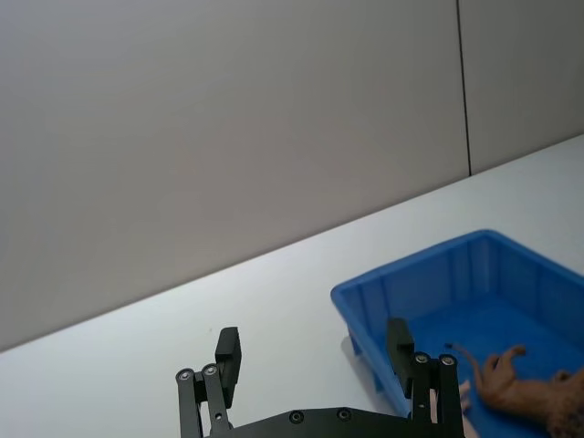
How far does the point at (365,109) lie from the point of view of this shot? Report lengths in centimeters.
~56.1 centimeters
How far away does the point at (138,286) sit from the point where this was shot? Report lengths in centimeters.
~54.8 centimeters
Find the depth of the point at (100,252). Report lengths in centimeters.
~51.4 centimeters
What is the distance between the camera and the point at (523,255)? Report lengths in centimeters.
~31.7 centimeters
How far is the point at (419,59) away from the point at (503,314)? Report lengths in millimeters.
~399 millimeters
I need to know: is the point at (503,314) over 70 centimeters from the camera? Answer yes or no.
no
